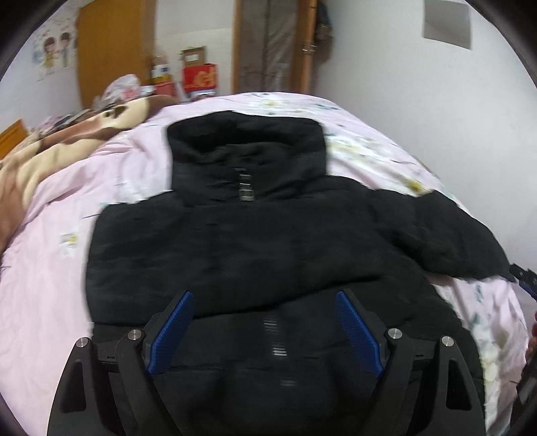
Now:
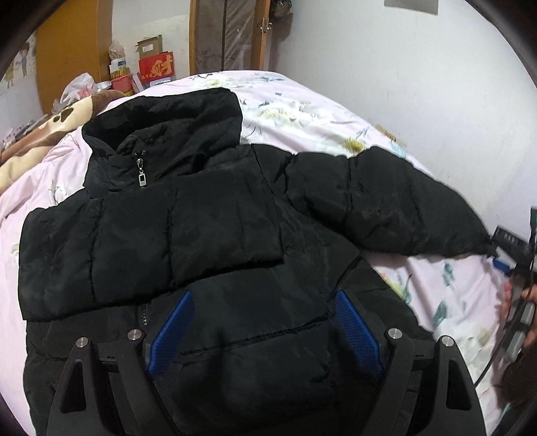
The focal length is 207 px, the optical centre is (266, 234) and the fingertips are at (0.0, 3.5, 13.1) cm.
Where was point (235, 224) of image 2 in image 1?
[352, 246]
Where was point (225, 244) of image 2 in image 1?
[346, 262]
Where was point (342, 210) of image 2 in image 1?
[419, 242]
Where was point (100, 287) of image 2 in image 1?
[228, 295]
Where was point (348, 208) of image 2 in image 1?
[424, 241]
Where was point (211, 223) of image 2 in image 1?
[334, 244]
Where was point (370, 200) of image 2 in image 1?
[435, 235]
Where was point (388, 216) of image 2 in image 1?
[446, 248]
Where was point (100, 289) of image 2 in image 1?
[228, 296]
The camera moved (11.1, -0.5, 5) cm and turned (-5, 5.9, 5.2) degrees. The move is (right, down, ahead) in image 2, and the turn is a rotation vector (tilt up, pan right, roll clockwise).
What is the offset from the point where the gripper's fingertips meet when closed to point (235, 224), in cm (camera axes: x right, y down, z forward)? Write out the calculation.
Match in image 1: (352, 246)
Lens distortion: small
With the camera's turn undone = (352, 246) rotated by (5, -5.9, -5.2) degrees = (328, 221)
Parallax in x = 328 - 235 = 93 px
Pixels from centre = 328 - 266 = 62 px
Depth = (focal length * move right - pixels from centre * move ahead) / parallax = (207 * 11.1 - 62 * 5) / 93 = (2297.7 - 310) / 93 = 1987.7 / 93 = 21.4 cm
Right of the camera = (x - centre x) * depth / focal length = (235 - 266) * 21.4 / 207 = -3.2 cm
Down from the camera = (y - centre y) * depth / focal length = (224 - 234) * 21.4 / 207 = -1.0 cm
From the fingertips = (right, down, depth) - fingertips = (-3.2, -1.0, 21.4) - (0.0, 3.5, 13.1) = (-3.2, -4.5, 8.3) cm
Would the fingertips close on that exact spot? no
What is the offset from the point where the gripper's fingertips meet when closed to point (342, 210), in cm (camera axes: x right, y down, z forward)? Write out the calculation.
Match in image 1: (419, 242)
Lens distortion: too large to triangulate
Depth by eye: about 21.3 cm
Right of the camera: about 8.3 cm
Down from the camera: about -2.6 cm
From the fingertips = (right, down, depth) - fingertips = (8.3, -2.6, 21.3) - (0.0, 3.5, 13.1) = (8.3, -6.1, 8.2) cm
Would the fingertips close on that exact spot? no
